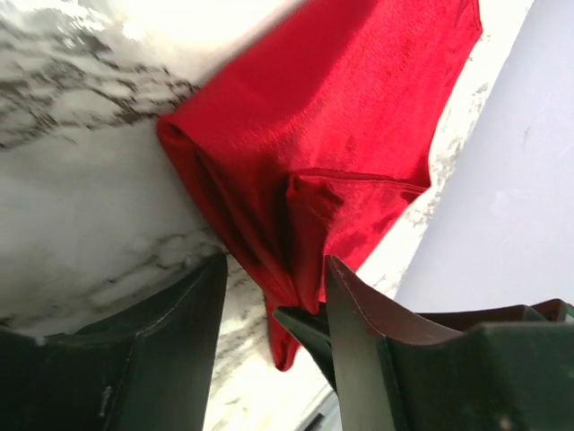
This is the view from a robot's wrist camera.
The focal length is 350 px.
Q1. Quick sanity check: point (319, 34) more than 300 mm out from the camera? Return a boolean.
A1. false

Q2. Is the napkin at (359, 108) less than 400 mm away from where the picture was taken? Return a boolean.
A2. true

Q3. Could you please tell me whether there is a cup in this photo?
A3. No, there isn't.

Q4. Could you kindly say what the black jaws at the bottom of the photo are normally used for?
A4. Gripping and picking up objects

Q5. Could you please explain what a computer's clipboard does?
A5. A computer's clipboard temporarily holds copied or cut content so that it can be pasted elsewhere.

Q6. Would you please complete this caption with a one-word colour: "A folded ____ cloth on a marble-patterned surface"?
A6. Red

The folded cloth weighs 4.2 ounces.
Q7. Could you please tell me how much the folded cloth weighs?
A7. The folded cloth weighs 4.2 ounces.

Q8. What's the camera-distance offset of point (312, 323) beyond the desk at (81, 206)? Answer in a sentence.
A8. With the desk at (81, 206) set to zero depth, point (312, 323) sits at 89 mm.

